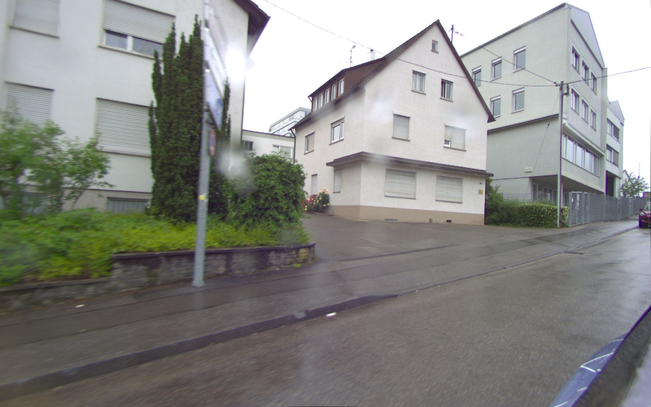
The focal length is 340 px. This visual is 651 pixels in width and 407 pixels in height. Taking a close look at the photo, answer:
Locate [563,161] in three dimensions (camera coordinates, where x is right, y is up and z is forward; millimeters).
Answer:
(16768, 2518, 23276)

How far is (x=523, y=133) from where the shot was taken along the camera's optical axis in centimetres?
2594

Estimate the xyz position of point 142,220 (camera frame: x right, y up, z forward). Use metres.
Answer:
(-3.78, -0.43, 7.11)

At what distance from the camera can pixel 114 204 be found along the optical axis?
9447 mm

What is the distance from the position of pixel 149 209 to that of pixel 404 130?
1497 cm

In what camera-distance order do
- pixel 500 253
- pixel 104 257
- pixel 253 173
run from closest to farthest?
1. pixel 104 257
2. pixel 253 173
3. pixel 500 253

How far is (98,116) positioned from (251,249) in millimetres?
6447

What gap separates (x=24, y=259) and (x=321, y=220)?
12274mm

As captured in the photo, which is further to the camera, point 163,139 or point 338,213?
point 338,213

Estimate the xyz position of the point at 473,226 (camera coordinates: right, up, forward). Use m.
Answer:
(7.99, -1.33, 17.61)

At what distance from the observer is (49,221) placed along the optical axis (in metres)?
5.27

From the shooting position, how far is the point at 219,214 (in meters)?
8.26

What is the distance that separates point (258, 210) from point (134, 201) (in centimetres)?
471

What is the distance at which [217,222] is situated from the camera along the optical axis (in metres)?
7.15

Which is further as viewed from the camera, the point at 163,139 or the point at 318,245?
the point at 318,245

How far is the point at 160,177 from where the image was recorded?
7.55m

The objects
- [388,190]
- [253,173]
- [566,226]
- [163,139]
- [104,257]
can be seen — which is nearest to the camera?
[104,257]

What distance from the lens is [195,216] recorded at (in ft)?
25.4

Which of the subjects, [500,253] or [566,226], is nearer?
[500,253]

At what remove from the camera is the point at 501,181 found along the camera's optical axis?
1079 inches

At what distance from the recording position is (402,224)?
15956 millimetres

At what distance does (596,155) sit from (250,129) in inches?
1301

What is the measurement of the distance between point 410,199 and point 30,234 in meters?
17.1
